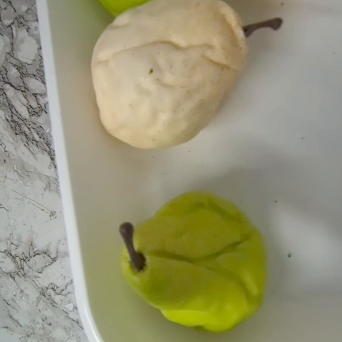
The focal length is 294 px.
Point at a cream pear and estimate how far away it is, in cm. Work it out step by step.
Location: (166, 73)
Opposite edges: (114, 18), (225, 98)
Size in the image = √((225 - 114)² + (98 - 18)²) = 137 px
Real size ≈ 6.7 cm
Distance = focal length × real size / size in the image = 294 × 6.7 / 137 = 14.4 cm
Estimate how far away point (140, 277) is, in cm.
11.2
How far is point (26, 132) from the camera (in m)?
0.250
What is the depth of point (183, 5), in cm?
13.8
